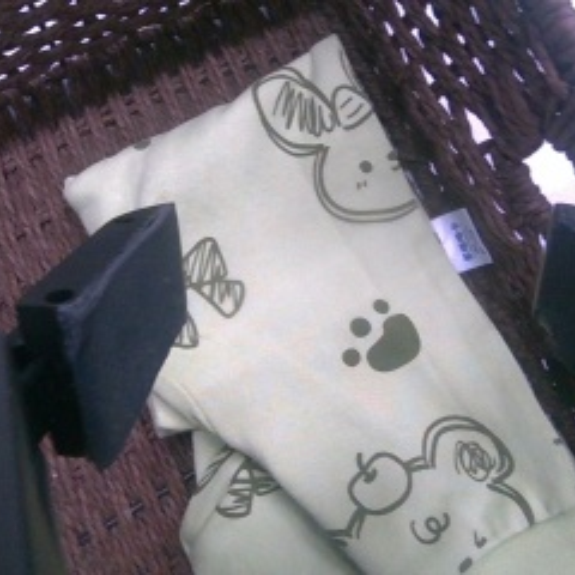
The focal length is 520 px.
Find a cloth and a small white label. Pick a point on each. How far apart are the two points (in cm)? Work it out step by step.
Cloth: at (341, 379), depth ≈ 19.1 cm
Small white label: at (454, 228), depth ≈ 22.1 cm
Gap in the image plane ≈ 7.6 cm
Depth gap = 22.1 − 19.1 = 3.0 cm
Distance = √(gap in the image plane² + depth gap²) = √(7.6² + 3.0²) = 8.2 cm
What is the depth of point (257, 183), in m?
0.207
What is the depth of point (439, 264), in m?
0.204
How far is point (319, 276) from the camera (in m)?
0.202
